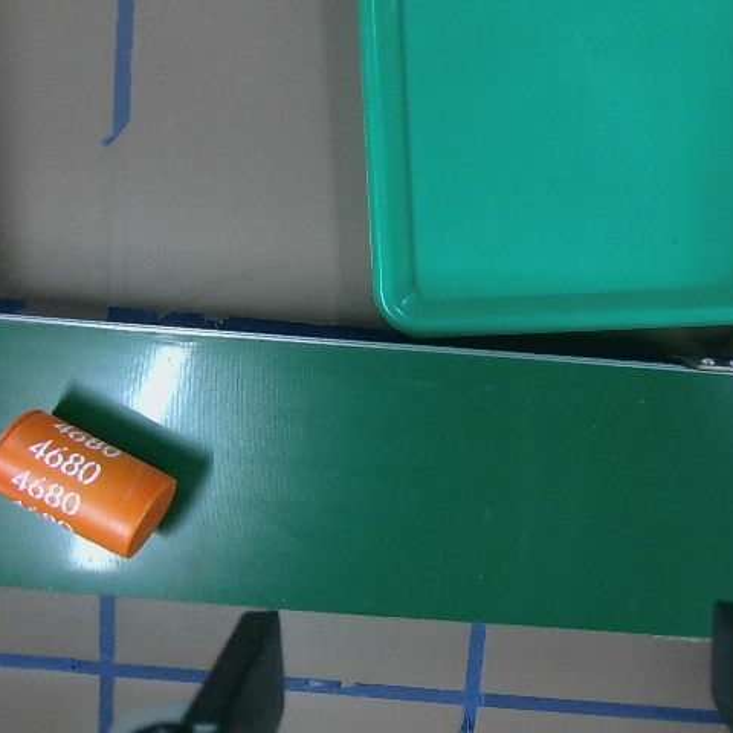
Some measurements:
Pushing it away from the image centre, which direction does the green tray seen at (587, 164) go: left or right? Right.
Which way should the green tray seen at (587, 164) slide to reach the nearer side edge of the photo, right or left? Right.
